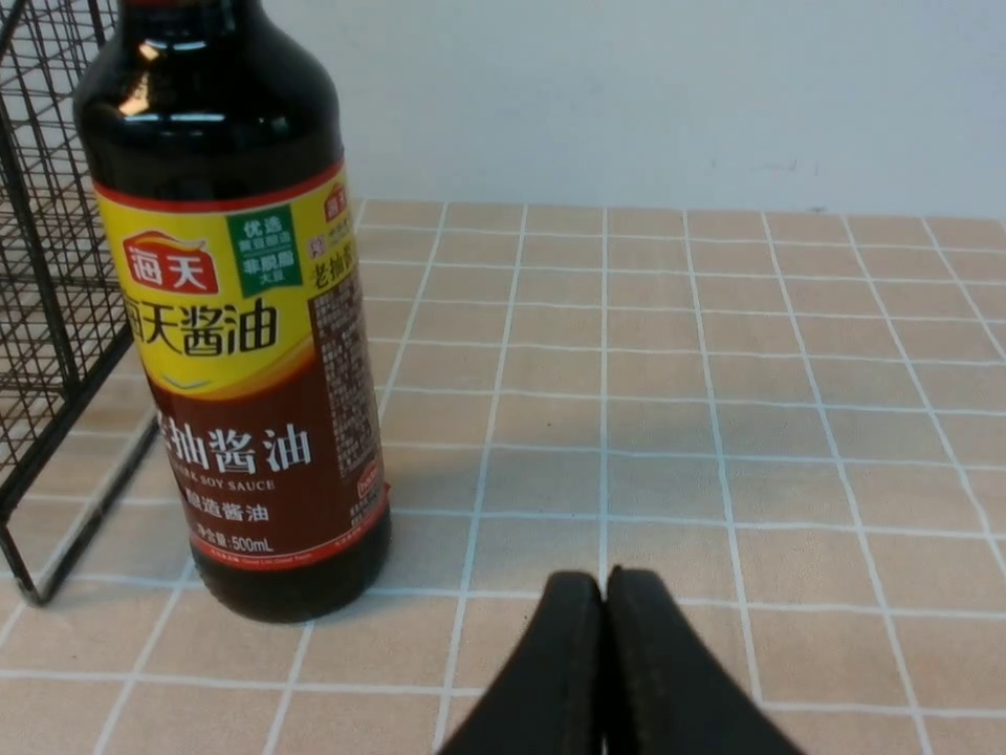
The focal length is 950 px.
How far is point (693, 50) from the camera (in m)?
0.56
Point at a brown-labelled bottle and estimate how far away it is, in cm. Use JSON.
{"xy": [205, 101], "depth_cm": 22.5}
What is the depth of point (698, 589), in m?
0.36
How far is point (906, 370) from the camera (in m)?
0.48
